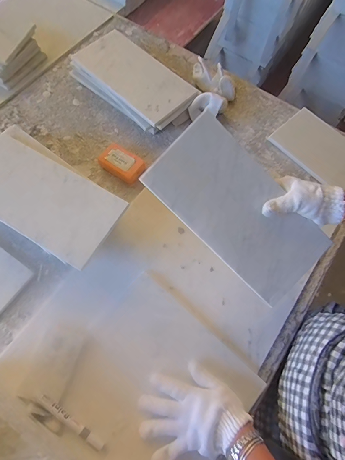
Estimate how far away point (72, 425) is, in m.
0.461
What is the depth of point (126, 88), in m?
0.705
